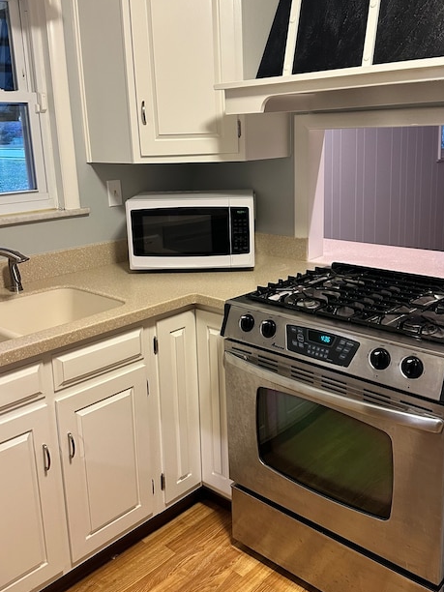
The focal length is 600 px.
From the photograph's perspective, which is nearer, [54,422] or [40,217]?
[54,422]

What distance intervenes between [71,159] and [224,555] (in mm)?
1669

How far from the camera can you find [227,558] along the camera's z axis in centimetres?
222

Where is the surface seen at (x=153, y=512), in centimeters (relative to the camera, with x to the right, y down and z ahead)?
(-26, 81, 230)

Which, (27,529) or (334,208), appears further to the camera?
(334,208)

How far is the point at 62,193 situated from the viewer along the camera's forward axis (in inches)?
99.0

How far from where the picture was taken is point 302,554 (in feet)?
6.63

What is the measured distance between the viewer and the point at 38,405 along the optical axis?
186 centimetres

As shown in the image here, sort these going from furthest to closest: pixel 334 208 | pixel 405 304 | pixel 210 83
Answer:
pixel 334 208, pixel 210 83, pixel 405 304

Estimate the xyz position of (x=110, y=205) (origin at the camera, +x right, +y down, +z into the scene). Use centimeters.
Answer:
(-50, -41, 266)

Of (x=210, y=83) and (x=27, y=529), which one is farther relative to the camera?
(x=210, y=83)

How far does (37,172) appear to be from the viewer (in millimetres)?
2482

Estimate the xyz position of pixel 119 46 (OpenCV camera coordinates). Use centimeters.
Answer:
(-39, -95, 222)

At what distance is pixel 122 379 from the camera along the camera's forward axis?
2.08 metres

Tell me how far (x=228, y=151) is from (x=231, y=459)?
1155 mm

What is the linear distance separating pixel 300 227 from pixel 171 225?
0.56 meters

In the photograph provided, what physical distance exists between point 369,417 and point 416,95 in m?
1.07

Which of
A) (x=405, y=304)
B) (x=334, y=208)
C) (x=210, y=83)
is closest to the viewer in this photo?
(x=405, y=304)

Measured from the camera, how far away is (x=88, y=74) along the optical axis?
2.37 m

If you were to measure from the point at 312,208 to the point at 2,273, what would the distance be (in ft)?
4.24

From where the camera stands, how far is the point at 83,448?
6.58 feet

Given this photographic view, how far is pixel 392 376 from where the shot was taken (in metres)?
1.60

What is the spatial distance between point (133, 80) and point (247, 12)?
0.50m
